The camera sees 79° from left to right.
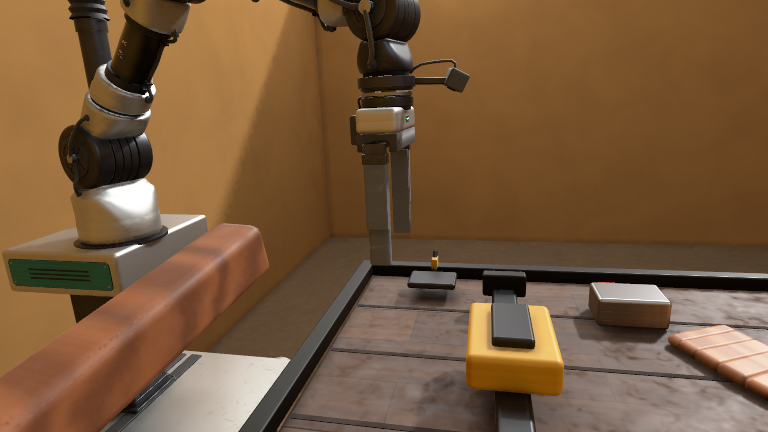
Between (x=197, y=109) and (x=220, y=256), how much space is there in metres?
2.142

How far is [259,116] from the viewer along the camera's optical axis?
9.541 ft

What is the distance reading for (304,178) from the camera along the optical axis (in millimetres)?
3642

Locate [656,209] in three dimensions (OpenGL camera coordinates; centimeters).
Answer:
(212.4, 5.1, -362.1)

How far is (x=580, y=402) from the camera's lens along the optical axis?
0.696 metres

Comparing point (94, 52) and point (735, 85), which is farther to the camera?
point (735, 85)

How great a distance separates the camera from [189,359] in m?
1.093

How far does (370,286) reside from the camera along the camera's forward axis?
3.785 ft

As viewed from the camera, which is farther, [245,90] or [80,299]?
[245,90]

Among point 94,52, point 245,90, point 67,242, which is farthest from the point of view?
point 245,90

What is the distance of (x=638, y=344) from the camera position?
844 millimetres

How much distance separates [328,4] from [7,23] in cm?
138.6

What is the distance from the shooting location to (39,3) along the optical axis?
1473 millimetres

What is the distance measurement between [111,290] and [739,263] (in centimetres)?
382.9

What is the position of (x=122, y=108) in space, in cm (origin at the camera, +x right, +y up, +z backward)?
(-42.4, 17.4, -75.3)

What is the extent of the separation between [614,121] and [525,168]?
2.389 feet

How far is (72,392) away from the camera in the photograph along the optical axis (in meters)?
0.261

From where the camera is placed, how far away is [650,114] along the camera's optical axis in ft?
11.358

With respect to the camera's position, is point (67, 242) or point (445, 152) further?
point (445, 152)

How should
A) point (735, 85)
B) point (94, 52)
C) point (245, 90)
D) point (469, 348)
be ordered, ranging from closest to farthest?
point (469, 348)
point (94, 52)
point (245, 90)
point (735, 85)

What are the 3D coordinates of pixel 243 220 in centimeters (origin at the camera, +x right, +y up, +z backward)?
(-82.6, -2.6, -273.1)

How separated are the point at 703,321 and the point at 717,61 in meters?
3.213

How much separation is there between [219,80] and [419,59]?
69.90 inches
